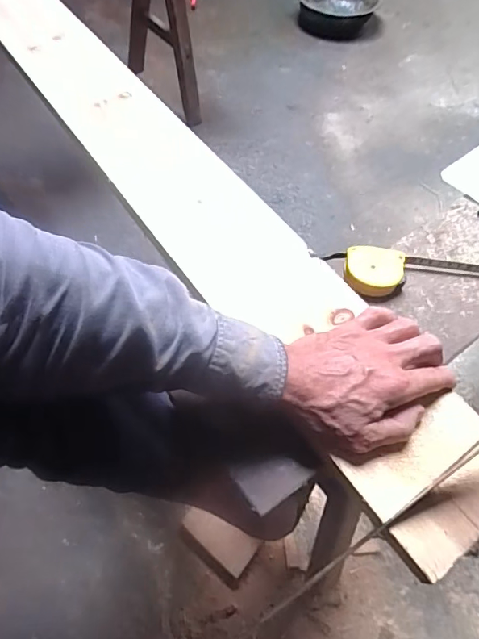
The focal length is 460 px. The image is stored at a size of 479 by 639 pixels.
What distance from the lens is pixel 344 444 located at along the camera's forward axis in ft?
1.233

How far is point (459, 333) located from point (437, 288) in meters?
0.055

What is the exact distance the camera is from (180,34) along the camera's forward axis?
118.8 cm

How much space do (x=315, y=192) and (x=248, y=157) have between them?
22.4 centimetres

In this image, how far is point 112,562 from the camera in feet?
2.463

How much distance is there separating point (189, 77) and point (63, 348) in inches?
48.76

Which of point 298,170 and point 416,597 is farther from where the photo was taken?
point 298,170

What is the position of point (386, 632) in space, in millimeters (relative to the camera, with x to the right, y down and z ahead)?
(217, 471, 752)

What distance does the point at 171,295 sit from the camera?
321mm

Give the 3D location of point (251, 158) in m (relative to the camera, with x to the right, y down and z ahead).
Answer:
(0.031, -0.472, 1.322)

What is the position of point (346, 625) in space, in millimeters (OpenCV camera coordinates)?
(157, 464, 750)

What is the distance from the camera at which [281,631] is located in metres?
0.736

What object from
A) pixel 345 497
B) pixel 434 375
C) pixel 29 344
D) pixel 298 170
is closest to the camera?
pixel 29 344

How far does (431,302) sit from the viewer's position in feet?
1.658

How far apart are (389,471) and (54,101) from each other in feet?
1.977

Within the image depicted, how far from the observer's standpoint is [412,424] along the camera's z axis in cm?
38.7

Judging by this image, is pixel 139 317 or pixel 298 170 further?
pixel 298 170

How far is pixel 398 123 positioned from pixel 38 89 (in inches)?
49.92

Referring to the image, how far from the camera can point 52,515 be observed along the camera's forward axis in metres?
0.774

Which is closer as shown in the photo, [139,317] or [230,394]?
[139,317]

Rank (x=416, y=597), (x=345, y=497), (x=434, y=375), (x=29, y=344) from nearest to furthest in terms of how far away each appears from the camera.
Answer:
(x=29, y=344) < (x=434, y=375) < (x=345, y=497) < (x=416, y=597)

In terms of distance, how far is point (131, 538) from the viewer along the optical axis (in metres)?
0.774

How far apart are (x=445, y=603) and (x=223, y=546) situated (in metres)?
0.359
